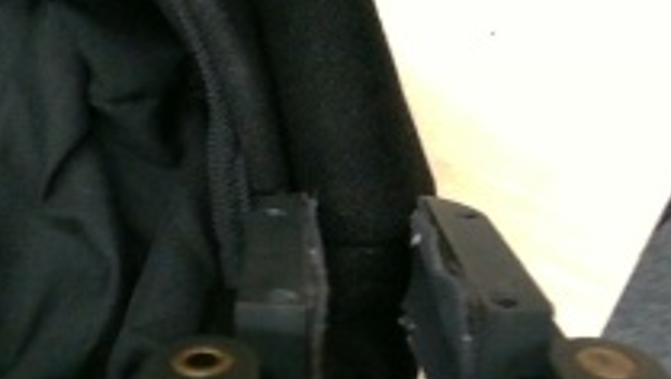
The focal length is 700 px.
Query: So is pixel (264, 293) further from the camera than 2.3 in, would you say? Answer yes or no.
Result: Yes
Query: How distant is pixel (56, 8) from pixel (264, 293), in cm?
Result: Around 11.3 cm
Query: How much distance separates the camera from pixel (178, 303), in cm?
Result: Around 16.0 cm
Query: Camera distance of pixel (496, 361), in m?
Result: Around 0.078 m
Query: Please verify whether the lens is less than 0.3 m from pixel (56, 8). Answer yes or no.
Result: Yes
